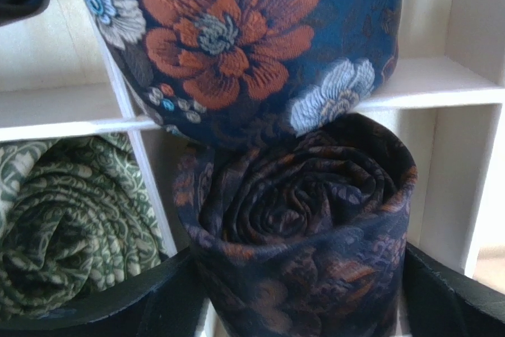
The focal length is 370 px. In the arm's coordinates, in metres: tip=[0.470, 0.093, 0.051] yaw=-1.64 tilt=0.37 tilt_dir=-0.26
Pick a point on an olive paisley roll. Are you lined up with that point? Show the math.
Olive paisley roll: pixel (51, 235)
Going straight down, the gripper lands at: (303, 242)
Error right in the picture: about -0.091 m
Error up in the picture: about 0.014 m
Picture right, in the arm's axes = (cos(yaw), sin(yaw)) = (cos(-1.64), sin(-1.64)) = (-0.069, -0.998)
Picture up, in the arm's axes = (-sin(yaw), cos(yaw)) = (0.998, -0.069)
Move = error right * picture right + error up * picture up = -0.091 * (-0.069, -0.998) + 0.014 * (0.998, -0.069) = (0.020, 0.090) m
Target = tip + move = (0.470, 0.093) + (0.020, 0.090) = (0.490, 0.183) m
Length of the move = sqrt(0.020^2 + 0.090^2) = 0.092 m
Lined up (within 0.02 m)? 0.092 >= 0.02, so no
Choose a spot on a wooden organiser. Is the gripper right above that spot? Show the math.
Wooden organiser: pixel (481, 159)
Going straight down, the gripper lands at: (303, 242)
Error right in the picture: about 0.058 m
Error up in the picture: about 0.041 m
Picture right, in the arm's axes = (cos(yaw), sin(yaw)) = (cos(-1.64), sin(-1.64)) = (-0.069, -0.998)
Picture up, in the arm's axes = (-sin(yaw), cos(yaw)) = (0.998, -0.069)
Move = error right * picture right + error up * picture up = 0.058 * (-0.069, -0.998) + 0.041 * (0.998, -0.069) = (0.037, -0.061) m
Target = tip + move = (0.470, 0.093) + (0.037, -0.061) = (0.507, 0.032) m
Length of the move = sqrt(0.037^2 + (-0.061)^2) = 0.071 m
Lined up (within 0.02 m)? 0.071 >= 0.02, so no
